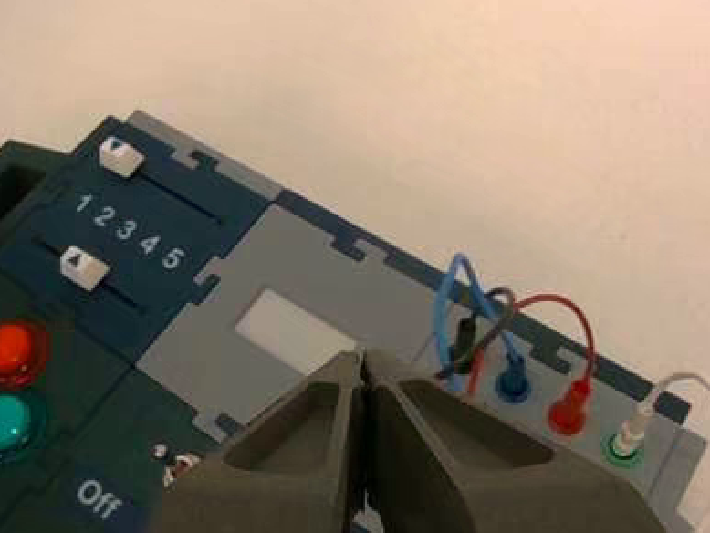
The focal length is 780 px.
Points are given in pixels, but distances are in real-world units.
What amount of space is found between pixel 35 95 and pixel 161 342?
0.255 metres

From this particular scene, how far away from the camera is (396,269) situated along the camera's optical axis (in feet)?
1.151

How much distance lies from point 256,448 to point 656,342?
0.292 m

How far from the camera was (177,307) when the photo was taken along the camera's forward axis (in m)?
0.347

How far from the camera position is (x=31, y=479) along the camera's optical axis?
31.1 cm

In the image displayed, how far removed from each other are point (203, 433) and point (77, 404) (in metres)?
0.057

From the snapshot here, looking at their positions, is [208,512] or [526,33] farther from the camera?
[526,33]

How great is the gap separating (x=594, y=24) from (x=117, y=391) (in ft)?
1.093

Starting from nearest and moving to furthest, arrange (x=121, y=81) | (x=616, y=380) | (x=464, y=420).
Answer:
(x=464, y=420)
(x=616, y=380)
(x=121, y=81)

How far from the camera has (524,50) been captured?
0.449 metres

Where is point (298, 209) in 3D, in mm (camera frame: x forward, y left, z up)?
(370, 27, 28)

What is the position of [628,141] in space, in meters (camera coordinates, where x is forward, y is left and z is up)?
(0.407, -0.141, 0.065)

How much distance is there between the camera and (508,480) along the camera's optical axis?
0.086m

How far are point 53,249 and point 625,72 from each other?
317 millimetres

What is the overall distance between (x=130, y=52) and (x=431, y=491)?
47.8 centimetres

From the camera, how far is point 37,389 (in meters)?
0.331

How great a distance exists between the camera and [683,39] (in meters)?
0.439

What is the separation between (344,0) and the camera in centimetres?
49.2

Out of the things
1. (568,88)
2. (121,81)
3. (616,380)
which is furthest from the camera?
(121,81)

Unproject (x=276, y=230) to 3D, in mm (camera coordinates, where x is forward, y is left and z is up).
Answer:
(365, 37, 17)

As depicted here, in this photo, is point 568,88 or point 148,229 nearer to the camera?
point 148,229

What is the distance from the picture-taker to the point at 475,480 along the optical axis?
86 mm

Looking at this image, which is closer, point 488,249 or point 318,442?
point 318,442
